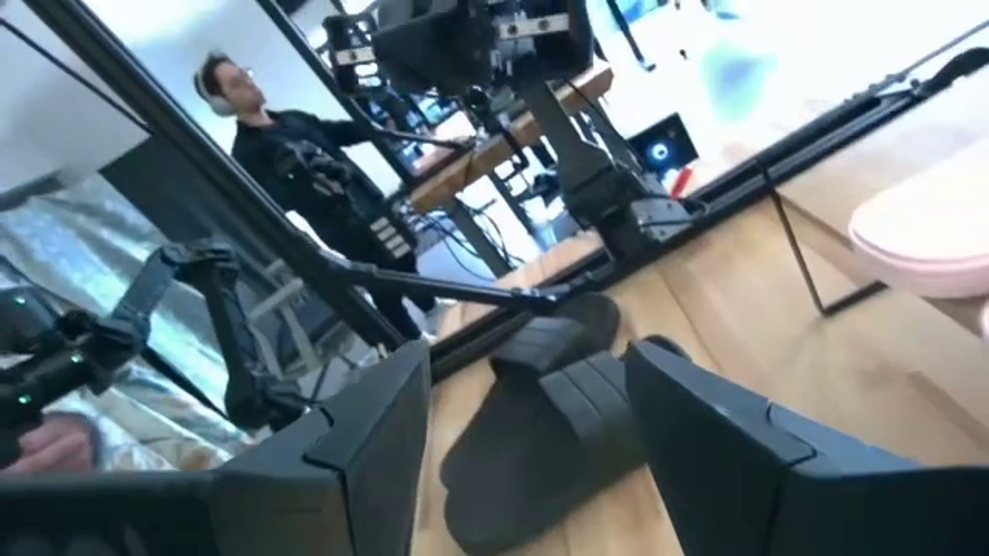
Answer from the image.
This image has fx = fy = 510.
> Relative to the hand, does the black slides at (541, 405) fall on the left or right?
right
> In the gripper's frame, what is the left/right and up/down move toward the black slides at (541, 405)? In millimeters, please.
right 38, then down 244
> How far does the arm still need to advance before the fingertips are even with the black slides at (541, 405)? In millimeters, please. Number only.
331
